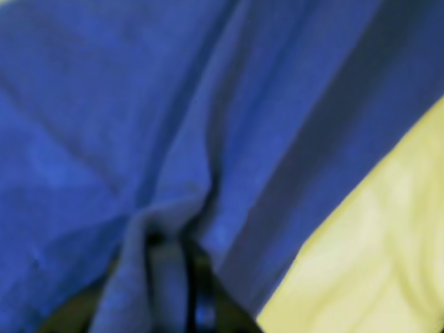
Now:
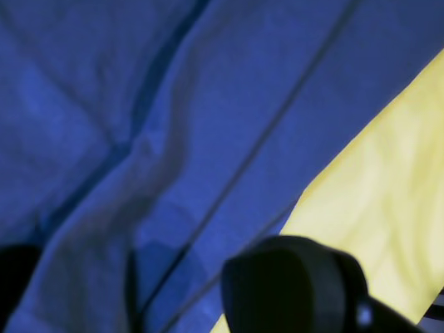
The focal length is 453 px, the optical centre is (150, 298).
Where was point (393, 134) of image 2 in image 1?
[388, 183]
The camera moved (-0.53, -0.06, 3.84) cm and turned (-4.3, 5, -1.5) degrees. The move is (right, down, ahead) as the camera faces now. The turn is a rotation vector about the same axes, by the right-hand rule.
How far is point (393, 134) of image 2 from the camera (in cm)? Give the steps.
In image 1: (388, 183)
Lens distortion: small
With the camera's turn undone = (388, 183) rotated by (4.3, -5, 1.5) degrees = (347, 157)
Disparity in x = 347 - 393 = -46 px
Pixels from centre = 347 - 150 = 197 px
Depth = (focal length · move right - pixels from centre · move ahead) / disparity = (453 · (-0.53) - 197 · 3.84) / (-46) = (-240.09 - 756.48) / (-46) = -996.57 / (-46) = 21.7 cm
